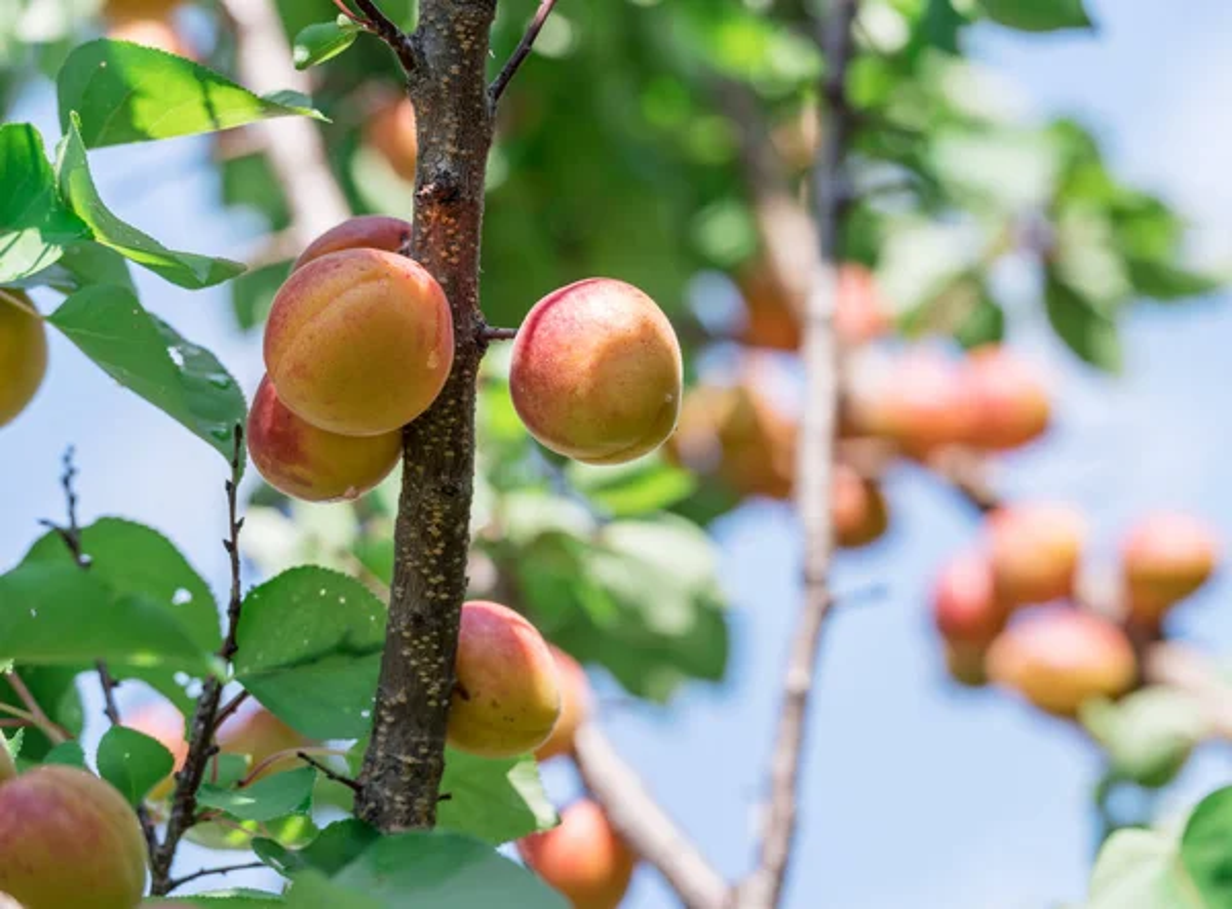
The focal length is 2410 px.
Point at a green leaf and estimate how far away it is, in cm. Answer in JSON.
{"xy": [157, 95], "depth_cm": 61.0}
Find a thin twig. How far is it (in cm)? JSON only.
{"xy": [204, 704], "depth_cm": 58.8}
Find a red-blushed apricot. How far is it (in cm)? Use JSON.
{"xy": [360, 341], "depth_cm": 55.6}
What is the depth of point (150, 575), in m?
0.645
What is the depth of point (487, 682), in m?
0.589
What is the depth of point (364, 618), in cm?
61.5
